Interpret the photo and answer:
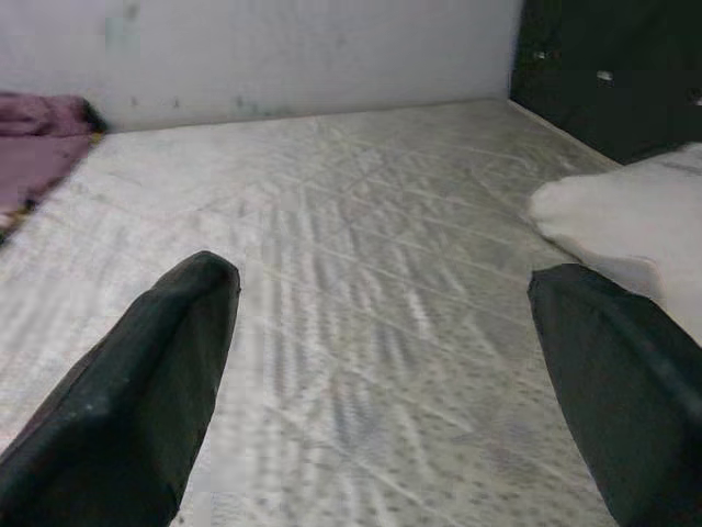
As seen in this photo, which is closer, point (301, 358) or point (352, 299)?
point (301, 358)

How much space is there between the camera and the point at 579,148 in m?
1.063

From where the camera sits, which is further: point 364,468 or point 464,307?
point 464,307

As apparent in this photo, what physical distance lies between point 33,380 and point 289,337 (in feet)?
1.045

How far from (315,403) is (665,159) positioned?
25.10 inches

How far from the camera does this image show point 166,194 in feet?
3.111

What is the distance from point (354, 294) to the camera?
2.170 ft

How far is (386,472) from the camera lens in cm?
44.2

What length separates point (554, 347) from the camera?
9.4 centimetres

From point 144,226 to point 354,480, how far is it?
0.632 metres

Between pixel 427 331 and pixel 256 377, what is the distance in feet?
0.751

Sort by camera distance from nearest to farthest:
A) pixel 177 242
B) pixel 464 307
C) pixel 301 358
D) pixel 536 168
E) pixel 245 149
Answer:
pixel 301 358
pixel 464 307
pixel 177 242
pixel 536 168
pixel 245 149

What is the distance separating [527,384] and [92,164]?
3.603 feet

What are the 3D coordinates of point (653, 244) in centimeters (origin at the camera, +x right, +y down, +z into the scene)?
(39.3, -1.9, 57.7)

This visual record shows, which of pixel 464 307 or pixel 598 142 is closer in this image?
pixel 464 307

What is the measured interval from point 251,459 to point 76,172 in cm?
92.2

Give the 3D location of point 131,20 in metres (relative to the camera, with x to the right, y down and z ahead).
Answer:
(-0.568, -0.620, 1.161)

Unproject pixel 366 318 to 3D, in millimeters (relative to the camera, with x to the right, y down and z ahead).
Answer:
(23, 83, 619)

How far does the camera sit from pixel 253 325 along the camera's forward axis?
616 mm

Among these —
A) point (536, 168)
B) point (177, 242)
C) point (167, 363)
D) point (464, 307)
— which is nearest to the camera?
point (167, 363)

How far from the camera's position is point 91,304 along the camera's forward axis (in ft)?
2.198

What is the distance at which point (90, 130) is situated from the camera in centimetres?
119.3

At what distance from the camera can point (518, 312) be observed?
24.55 inches
